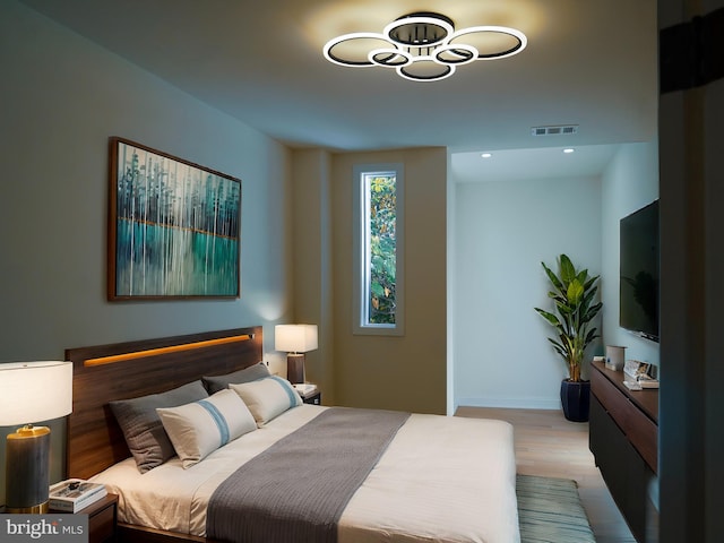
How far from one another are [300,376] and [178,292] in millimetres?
1491

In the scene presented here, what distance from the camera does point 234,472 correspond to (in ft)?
8.41

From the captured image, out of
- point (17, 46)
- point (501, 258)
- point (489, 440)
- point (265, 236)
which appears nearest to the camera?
point (17, 46)

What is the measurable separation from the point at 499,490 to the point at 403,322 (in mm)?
2577

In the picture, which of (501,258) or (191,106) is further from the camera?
(501,258)

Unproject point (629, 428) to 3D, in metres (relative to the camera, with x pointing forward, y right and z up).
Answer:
(3.05, 1.50, -0.88)

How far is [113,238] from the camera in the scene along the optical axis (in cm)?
284

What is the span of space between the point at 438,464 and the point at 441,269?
235 cm

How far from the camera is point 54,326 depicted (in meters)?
2.50

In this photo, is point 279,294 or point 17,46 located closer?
point 17,46

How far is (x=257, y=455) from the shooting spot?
284cm

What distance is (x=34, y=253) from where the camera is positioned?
241 cm

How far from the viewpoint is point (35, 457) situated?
81.6 inches

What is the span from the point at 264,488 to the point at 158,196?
5.87 feet

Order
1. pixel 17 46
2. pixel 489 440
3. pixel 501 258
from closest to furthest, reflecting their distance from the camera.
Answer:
pixel 17 46 < pixel 489 440 < pixel 501 258

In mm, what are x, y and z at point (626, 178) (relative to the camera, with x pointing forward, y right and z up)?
(4938, 2402, 849)

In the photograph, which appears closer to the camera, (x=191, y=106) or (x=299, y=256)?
(x=191, y=106)

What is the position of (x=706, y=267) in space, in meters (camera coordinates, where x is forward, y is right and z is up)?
(0.45, 0.28, 0.00)

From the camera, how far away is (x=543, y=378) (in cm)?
650

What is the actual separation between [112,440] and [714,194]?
2966mm

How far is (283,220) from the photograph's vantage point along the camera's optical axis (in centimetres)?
486

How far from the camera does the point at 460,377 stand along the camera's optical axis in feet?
22.2

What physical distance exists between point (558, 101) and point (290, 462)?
2.80 metres
